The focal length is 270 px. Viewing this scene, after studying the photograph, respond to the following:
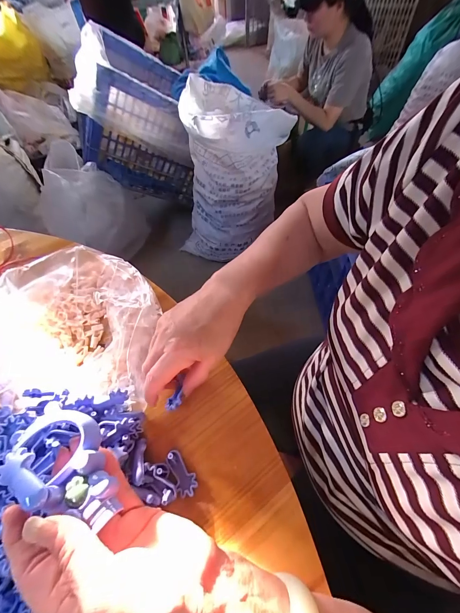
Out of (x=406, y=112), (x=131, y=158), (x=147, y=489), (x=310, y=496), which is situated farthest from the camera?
(x=406, y=112)

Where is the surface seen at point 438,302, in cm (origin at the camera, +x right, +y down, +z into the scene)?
(13.6, -0.3, 17.5)

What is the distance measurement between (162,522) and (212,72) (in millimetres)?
1482

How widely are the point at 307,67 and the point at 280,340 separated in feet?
4.166

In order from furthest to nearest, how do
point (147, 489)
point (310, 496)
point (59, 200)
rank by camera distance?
1. point (59, 200)
2. point (310, 496)
3. point (147, 489)

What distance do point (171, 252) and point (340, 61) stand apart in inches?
44.36

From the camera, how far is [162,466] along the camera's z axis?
0.812 ft

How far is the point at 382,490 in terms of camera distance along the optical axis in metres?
0.208

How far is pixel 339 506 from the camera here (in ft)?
1.044

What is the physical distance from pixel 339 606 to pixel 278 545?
0.052m

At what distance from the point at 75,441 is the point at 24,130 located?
5.976ft

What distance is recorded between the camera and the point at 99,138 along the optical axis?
112.7cm

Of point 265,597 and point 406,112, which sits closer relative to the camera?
point 265,597

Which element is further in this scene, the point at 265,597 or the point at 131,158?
the point at 131,158

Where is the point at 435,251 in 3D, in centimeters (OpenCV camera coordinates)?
(14.5, -3.9, 19.0)

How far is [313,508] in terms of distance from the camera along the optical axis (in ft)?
1.427

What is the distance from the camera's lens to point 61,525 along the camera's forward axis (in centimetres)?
15.4

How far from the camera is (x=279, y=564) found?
21.3 cm

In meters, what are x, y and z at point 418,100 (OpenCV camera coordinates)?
(1.082, -1.181, 1.543)

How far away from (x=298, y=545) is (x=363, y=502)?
0.120 metres

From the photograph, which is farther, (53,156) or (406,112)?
(406,112)

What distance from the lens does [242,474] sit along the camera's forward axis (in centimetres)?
24.7

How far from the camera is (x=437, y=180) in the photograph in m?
0.199
